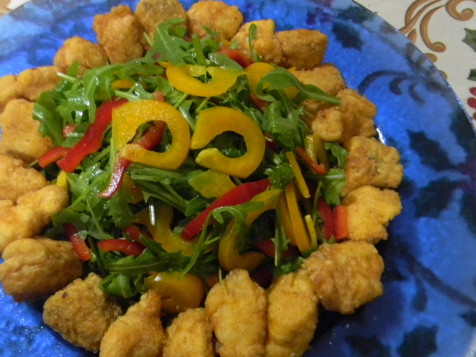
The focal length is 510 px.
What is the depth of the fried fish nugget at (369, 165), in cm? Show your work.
Endpoints: (344, 167), (403, 167)
Physical size: about 3.6 cm
Size in the image = 403 - 344 = 59 px
Depth = focal length * physical size / size in the image = 510 * 3.6 / 59 = 31.1 cm
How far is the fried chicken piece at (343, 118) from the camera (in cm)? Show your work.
Endpoints: (310, 123), (375, 123)
Physical size: about 4.2 cm
Size in the image = 375 - 310 = 65 px
Depth = focal length * physical size / size in the image = 510 * 4.2 / 65 = 33.0 cm
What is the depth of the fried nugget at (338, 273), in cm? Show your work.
Endpoints: (302, 266), (384, 266)
Physical size: about 4.7 cm
Size in the image = 384 - 302 = 82 px
Depth = focal length * physical size / size in the image = 510 * 4.7 / 82 = 29.2 cm
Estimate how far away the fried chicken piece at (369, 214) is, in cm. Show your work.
Endpoints: (343, 204), (401, 204)
Physical size: about 3.5 cm
Size in the image = 401 - 343 = 58 px
Depth = focal length * physical size / size in the image = 510 * 3.5 / 58 = 30.8 cm
